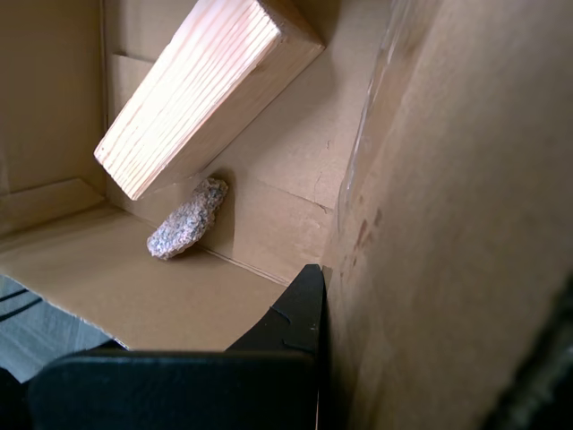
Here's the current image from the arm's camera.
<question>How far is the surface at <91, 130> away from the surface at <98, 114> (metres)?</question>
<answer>0.01 metres</answer>
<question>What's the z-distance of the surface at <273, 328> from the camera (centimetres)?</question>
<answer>7 centimetres</answer>
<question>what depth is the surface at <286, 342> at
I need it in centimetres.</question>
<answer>6 centimetres</answer>
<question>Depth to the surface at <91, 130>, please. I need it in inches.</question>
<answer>8 inches</answer>
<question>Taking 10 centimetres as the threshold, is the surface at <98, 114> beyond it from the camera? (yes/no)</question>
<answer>Yes</answer>
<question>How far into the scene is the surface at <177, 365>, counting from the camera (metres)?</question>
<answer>0.03 metres</answer>
